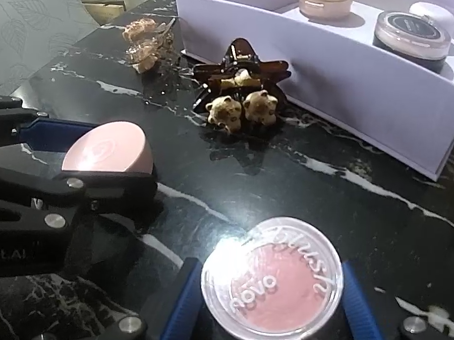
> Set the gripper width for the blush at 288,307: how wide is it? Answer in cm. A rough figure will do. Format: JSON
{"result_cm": 3}
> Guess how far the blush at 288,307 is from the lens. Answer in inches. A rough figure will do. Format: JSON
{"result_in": 4}
